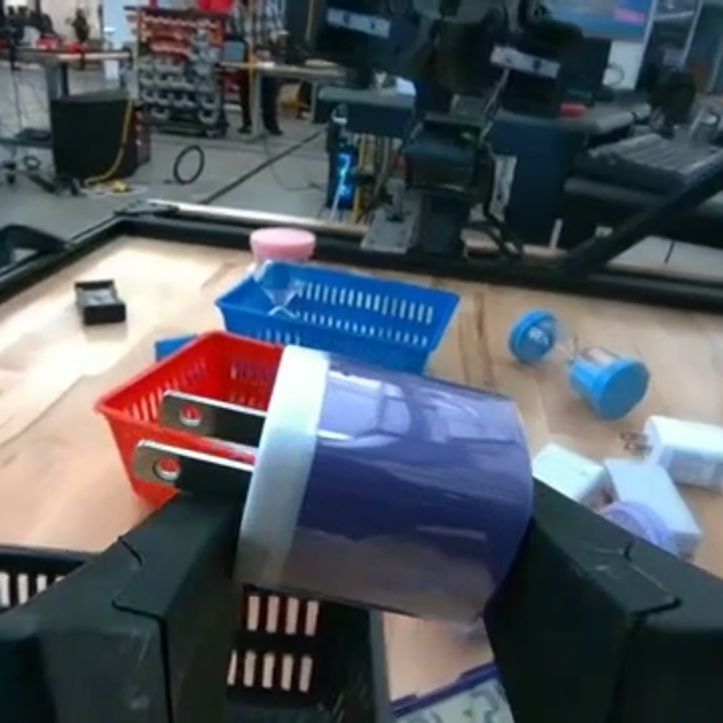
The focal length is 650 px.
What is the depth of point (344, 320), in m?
0.52
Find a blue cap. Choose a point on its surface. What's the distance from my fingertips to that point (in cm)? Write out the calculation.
Where the fingertips would meet: pixel (357, 481), depth ≈ 11.0 cm
Blue cap: pixel (529, 348), depth ≈ 51.2 cm
Forward = object depth − fingertip depth = 51.2 − 11.0 = 40.2 cm
Right of the fingertips ≈ 17.3 cm
Down from the fingertips ≈ -3.4 cm
Distance = √(forward² + right² + down²) = √(40.2² + 17.3² + (-3.4)²) = 43.9 cm
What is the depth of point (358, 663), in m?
0.21
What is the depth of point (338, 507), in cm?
7.9
